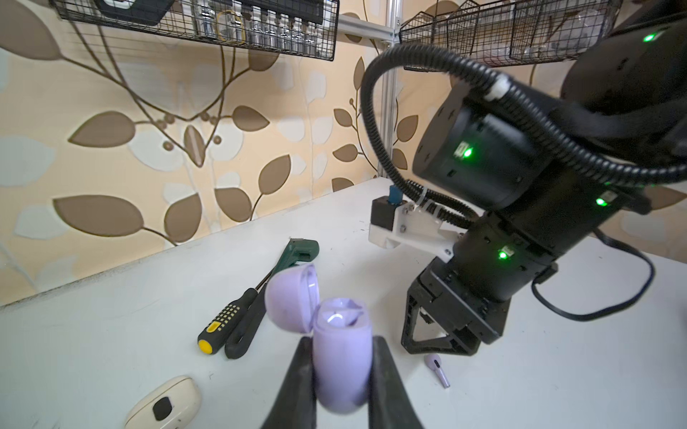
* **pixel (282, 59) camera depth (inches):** 21.8
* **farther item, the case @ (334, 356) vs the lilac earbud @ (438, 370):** lilac earbud
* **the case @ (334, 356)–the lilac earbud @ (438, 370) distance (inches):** 9.4
